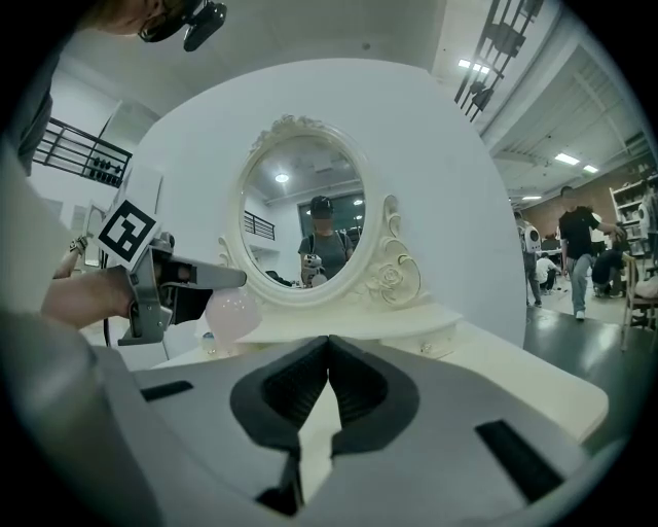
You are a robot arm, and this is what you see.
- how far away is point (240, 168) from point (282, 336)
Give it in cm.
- ~61 cm
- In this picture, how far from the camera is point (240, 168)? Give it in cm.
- ~50 cm
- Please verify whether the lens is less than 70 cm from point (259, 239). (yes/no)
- yes
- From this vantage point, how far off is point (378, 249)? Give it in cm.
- ~40 cm
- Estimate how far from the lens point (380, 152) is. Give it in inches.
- ~17 in
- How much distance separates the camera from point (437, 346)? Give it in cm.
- ~26 cm
